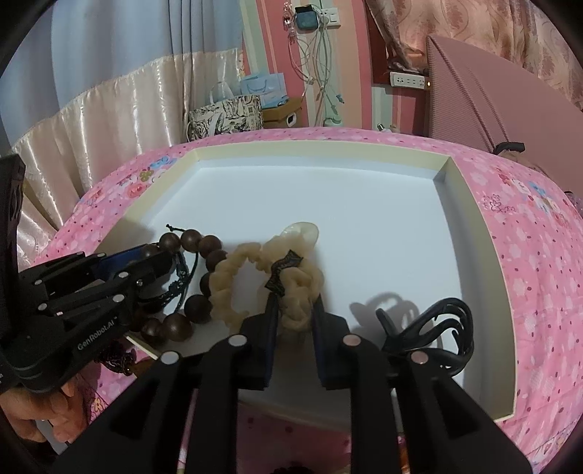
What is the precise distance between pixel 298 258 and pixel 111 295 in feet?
0.360

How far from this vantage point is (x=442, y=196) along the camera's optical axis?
7.39 inches

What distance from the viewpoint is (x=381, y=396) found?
49mm

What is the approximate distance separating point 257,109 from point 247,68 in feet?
1.373

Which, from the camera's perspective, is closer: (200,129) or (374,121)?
(200,129)

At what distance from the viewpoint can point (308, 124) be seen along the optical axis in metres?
0.933

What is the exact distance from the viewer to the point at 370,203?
0.641 ft

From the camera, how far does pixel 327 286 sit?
0.144m

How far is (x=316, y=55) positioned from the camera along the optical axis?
2.245 feet

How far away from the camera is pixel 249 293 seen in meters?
0.146

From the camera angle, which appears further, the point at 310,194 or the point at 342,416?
the point at 310,194

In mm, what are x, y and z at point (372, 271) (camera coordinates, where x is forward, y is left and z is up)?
(145, -55, -22)

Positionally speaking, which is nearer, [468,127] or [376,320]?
[376,320]

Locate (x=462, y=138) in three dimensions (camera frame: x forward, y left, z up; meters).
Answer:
(0.609, -0.655, 0.388)

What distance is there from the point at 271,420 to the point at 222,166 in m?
0.287

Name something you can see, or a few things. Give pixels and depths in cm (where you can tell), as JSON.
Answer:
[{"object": "pink headboard", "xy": [510, 98]}, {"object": "cream scrunchie", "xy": [240, 262], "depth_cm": 13.3}, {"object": "beads", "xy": [196, 306], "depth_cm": 12.7}]

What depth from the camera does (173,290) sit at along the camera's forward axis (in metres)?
0.149

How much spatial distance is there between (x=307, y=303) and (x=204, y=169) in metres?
0.266
